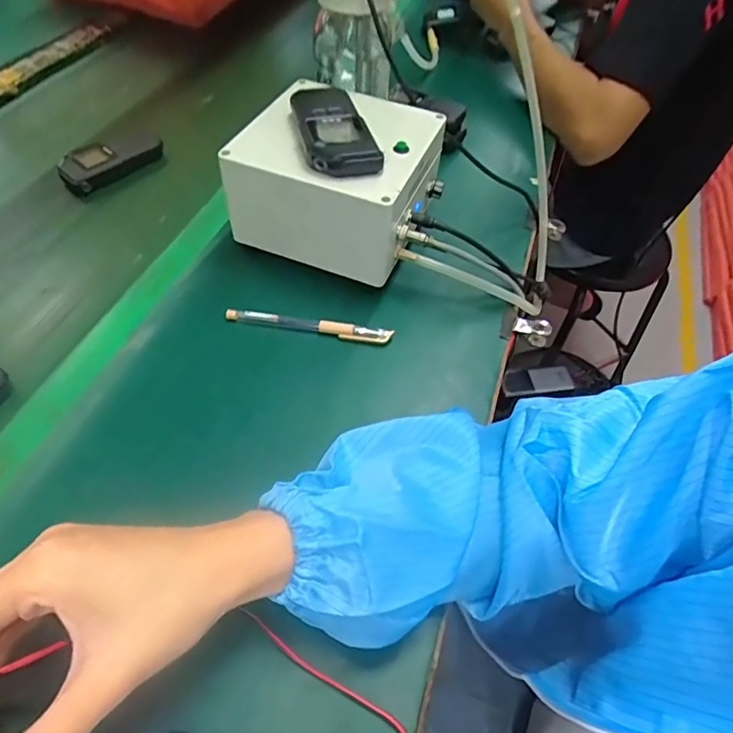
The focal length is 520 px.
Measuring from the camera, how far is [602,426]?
309 mm

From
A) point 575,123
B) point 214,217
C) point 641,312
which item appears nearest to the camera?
point 214,217

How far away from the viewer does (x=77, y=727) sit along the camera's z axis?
0.211 meters

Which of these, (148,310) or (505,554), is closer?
(505,554)

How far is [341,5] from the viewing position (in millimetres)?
498

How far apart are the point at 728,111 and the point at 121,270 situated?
854 millimetres

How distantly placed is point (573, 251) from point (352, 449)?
2.485 feet

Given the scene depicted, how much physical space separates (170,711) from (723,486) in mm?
308

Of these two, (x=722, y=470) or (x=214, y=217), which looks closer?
(x=722, y=470)

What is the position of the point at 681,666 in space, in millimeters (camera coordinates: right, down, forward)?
(147, 140, 241)

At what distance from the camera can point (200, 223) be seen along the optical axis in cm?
51.9

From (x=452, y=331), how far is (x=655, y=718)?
1.010 feet

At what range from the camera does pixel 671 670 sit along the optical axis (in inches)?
9.68

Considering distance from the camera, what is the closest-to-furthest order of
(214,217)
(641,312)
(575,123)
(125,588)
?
(125,588)
(214,217)
(575,123)
(641,312)

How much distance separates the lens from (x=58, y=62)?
0.736 m

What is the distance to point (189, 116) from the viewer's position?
68.5 cm

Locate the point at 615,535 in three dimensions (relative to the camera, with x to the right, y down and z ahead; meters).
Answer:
(0.136, 0.093, 0.283)

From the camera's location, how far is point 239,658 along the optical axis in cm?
30.9

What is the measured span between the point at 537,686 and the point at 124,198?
587 mm

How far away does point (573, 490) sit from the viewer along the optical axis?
291mm

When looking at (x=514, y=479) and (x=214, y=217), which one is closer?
(x=514, y=479)

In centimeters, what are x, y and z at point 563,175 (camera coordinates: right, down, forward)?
(29.6, -28.7, 77.8)

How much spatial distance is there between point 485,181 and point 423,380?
0.235m
